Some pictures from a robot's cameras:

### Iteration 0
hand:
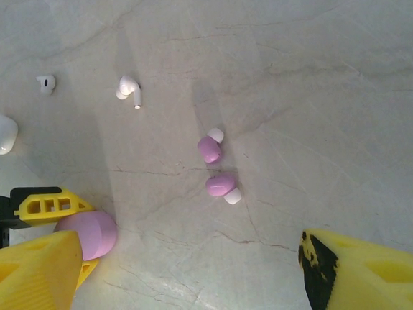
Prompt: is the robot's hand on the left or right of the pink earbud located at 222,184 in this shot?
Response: left

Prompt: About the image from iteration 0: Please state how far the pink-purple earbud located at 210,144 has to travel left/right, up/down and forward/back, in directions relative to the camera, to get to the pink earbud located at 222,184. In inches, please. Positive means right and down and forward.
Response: (+0.3, +1.1, -0.3)


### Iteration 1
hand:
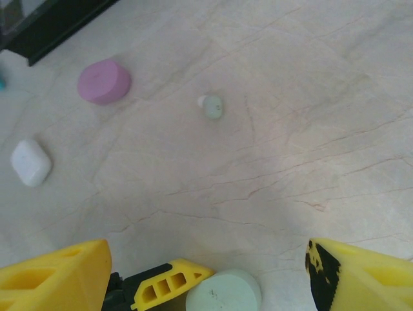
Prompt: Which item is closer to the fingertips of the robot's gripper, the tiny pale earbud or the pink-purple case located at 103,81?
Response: tiny pale earbud

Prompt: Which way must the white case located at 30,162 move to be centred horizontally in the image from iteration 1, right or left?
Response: right

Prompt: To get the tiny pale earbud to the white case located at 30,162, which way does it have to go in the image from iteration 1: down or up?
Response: down

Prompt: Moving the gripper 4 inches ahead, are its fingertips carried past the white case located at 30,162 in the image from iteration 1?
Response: no

